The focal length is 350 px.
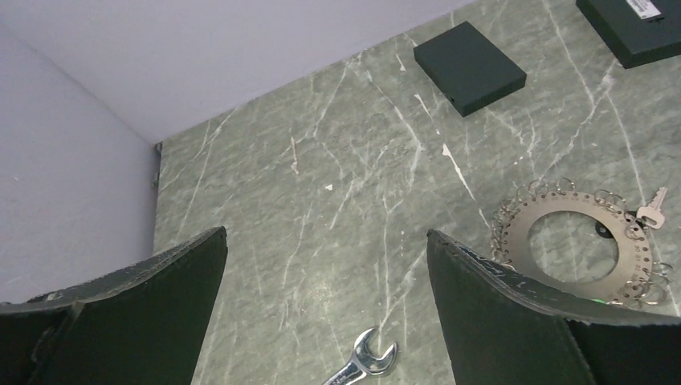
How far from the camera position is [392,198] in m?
0.48

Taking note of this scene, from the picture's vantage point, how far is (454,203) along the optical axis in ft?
1.48

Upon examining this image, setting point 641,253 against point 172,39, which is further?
point 172,39

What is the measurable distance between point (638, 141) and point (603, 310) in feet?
1.55

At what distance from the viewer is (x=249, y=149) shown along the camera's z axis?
2.048ft

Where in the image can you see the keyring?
(627, 253)

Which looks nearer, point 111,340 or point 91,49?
point 111,340

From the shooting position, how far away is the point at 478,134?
1.607 ft

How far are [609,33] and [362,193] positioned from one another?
412mm

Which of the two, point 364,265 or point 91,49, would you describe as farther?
point 91,49

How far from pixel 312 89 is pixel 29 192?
1.484 ft

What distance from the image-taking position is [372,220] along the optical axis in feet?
1.57

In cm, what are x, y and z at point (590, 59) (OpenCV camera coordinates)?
(35.8, -19.3, 48.8)

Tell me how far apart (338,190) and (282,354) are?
0.23m

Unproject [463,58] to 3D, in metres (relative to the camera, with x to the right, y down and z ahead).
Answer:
(0.192, -0.211, 0.533)

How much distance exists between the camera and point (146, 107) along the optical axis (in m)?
0.67

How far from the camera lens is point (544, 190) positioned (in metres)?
0.42

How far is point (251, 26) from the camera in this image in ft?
1.92
